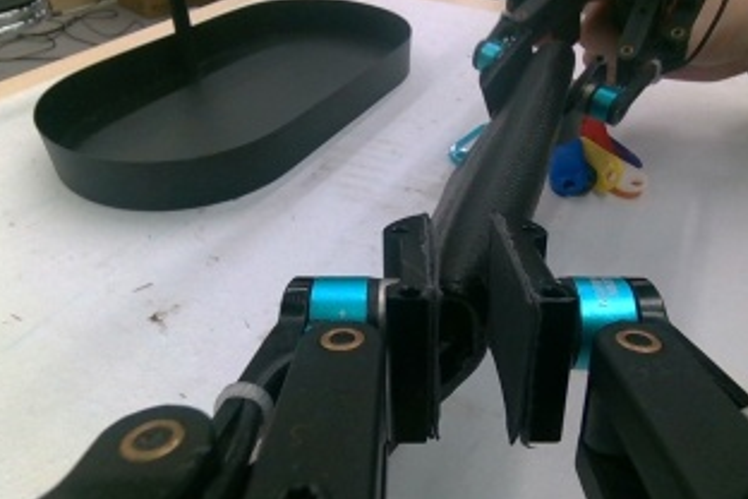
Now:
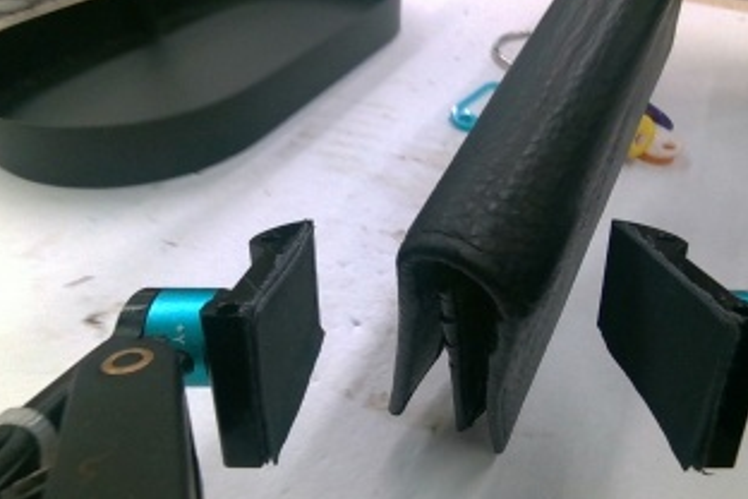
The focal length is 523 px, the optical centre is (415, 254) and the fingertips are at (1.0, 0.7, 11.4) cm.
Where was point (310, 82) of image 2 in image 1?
[332, 121]
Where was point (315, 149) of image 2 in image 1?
[333, 181]
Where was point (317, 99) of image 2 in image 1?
[337, 135]
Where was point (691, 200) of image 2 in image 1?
[651, 229]
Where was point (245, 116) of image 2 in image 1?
[277, 151]
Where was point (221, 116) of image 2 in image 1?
[257, 151]
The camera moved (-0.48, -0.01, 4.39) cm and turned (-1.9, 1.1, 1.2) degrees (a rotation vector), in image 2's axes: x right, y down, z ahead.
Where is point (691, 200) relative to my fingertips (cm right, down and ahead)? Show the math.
Match in image 1: (651, 229)
Lens distortion: small
Without the rotation = (651, 229) rotated by (1.9, -1.1, -1.2) degrees = (639, 207)
Parallax in x = 639 - 691 = -52 px
Pixels from centre = 639 - 415 = 224 px
Depth = (focal length * move right - pixels from centre * move ahead) / parallax = (523 * (-0.48) - 224 * 4.39) / (-52) = (-251.04 - 983.36) / (-52) = -1234.4 / (-52) = 23.7 cm
Right of the camera = (x - centre x) * depth / focal length = (691 - 415) * 23.7 / 523 = 12.5 cm
Down from the camera = (y - centre y) * depth / focal length = (200 - 254) * 23.7 / 523 = -2.4 cm
From the fingertips = (right, down, depth) - fingertips = (12.5, -2.4, 23.7) - (1.0, 0.7, 11.4) = (11.5, -3.1, 12.3) cm
Is that point where the fingertips would close? no
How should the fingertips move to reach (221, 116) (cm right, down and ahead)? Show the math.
Match in image 1: (257, 151)
Lens distortion: small
Without the rotation = (257, 151) rotated by (1.9, -1.1, -1.2) degrees = (242, 136)
Parallax in x = 242 - 221 = 21 px
Pixels from centre = 242 - 415 = -173 px
Depth = (focal length * move right - pixels from centre * move ahead) / parallax = (523 * (-0.48) - (-173) * 4.39) / 21 = (-251.04 - (-759.47)) / 21 = 508.43 / 21 = 24.2 cm
Right of the camera = (x - centre x) * depth / focal length = (221 - 415) * 24.2 / 523 = -9.0 cm
Down from the camera = (y - centre y) * depth / focal length = (116 - 254) * 24.2 / 523 = -6.4 cm
From the fingertips = (right, down, depth) - fingertips = (-9.0, -6.4, 24.2) - (1.0, 0.7, 11.4) = (-10.0, -7.1, 12.8) cm
Is that point where the fingertips would close? no
